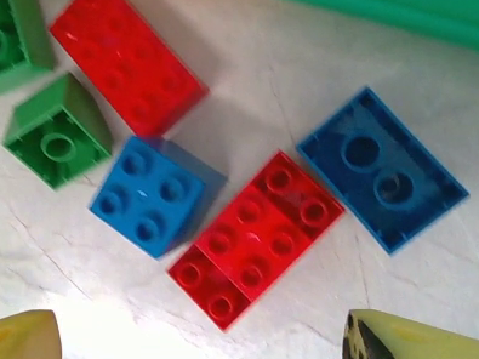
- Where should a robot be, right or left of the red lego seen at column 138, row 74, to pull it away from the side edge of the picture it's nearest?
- Right
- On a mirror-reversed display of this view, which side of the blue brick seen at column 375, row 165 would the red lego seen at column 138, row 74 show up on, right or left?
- Right
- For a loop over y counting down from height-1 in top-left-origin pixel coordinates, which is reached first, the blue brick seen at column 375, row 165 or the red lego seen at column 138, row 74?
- The blue brick
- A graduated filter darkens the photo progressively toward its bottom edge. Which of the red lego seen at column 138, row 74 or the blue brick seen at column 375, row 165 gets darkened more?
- The blue brick
